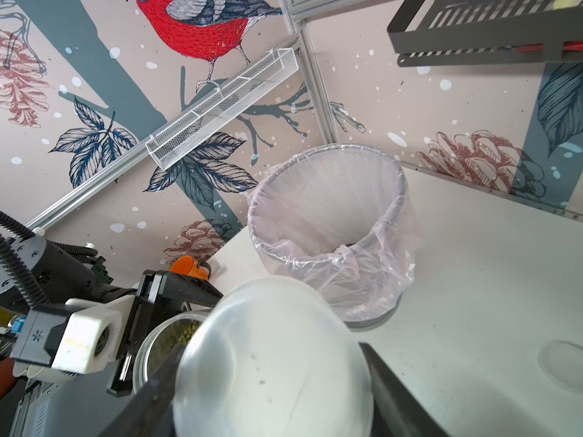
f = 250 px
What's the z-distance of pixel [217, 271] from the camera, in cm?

73.9

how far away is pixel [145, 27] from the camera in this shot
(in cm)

53.7

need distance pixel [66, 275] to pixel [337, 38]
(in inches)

30.1

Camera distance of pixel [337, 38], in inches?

26.6

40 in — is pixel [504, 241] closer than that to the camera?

yep

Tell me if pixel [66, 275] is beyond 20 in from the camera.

nope

